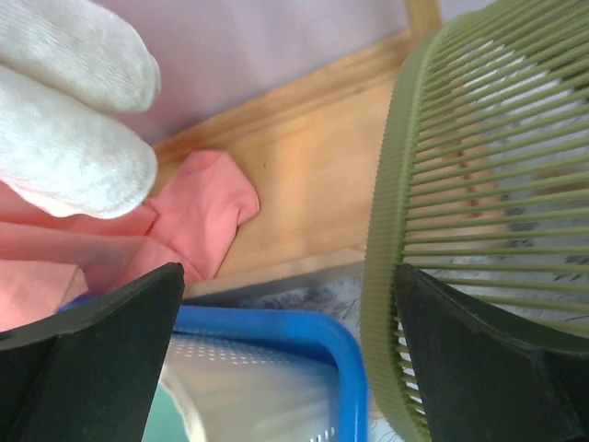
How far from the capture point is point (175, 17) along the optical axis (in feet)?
1.146

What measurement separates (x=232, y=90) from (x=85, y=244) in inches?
9.70

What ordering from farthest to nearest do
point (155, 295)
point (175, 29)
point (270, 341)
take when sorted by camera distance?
point (175, 29)
point (270, 341)
point (155, 295)

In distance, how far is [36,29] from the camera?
0.484ft

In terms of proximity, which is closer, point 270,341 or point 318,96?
point 270,341

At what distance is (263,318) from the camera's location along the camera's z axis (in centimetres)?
26.8

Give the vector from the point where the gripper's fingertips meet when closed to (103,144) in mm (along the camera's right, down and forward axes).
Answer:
(-89, -58, 22)

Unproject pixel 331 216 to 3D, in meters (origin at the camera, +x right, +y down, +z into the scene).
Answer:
(0.038, -0.011, 0.389)

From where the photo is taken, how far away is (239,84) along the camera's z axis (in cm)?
43.6

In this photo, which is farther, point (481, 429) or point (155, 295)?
point (155, 295)

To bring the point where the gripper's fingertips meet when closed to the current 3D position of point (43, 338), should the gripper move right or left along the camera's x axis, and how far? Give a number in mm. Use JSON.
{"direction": "left", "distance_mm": 48}

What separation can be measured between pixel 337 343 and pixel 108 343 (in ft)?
0.538

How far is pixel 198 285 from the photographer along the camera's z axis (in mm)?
388

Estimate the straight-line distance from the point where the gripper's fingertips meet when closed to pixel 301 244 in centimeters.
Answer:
24.8

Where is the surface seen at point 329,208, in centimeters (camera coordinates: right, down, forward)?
(3.6, -2.0, 39.4)

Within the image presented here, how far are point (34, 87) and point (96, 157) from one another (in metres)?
0.035

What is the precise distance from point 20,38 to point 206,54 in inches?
10.82

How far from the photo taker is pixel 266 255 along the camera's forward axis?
41.3cm

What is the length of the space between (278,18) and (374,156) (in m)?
0.170

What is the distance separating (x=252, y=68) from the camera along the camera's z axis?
1.360 ft

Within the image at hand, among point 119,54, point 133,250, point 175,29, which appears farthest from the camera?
point 133,250

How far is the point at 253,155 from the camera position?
467 millimetres

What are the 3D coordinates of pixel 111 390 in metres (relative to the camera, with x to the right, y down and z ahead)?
(-0.048, 0.043, 0.093)

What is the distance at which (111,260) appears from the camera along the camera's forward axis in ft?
1.237

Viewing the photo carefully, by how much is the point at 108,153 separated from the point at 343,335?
0.173 m

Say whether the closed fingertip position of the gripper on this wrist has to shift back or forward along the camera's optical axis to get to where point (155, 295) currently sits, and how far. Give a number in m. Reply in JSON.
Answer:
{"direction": "back", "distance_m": 0.028}

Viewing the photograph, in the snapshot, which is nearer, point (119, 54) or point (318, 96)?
point (119, 54)
